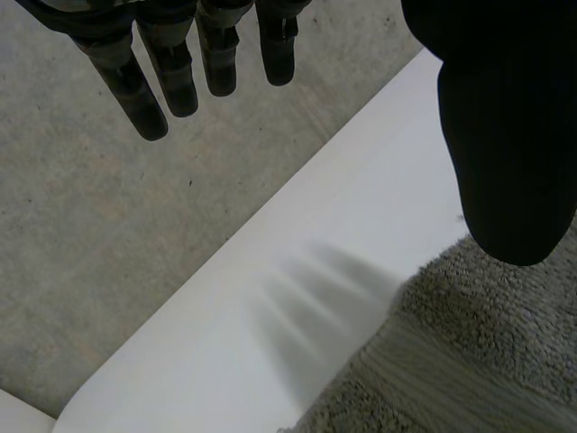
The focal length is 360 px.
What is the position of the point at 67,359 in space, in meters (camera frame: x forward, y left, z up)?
(0.494, 0.313, -0.197)

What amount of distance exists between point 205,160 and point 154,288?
0.666ft

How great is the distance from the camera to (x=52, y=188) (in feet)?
1.491

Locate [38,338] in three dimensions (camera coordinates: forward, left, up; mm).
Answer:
(476, 341, -162)

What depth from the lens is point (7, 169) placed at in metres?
0.433

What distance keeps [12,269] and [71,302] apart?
83 millimetres

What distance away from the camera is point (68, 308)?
484 millimetres

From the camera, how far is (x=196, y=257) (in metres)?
0.535

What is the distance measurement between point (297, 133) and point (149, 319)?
1.185 ft

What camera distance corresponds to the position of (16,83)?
0.422m

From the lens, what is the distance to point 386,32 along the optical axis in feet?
1.923

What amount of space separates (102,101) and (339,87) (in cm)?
34.9

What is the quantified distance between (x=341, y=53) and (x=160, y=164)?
1.088 feet

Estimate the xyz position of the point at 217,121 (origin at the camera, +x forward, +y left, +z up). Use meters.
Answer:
(0.513, 0.104, 0.143)

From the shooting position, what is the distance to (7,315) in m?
0.459

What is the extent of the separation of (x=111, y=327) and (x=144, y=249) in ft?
0.402

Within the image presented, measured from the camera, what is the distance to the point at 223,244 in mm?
545

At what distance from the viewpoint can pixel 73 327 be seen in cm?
49.0
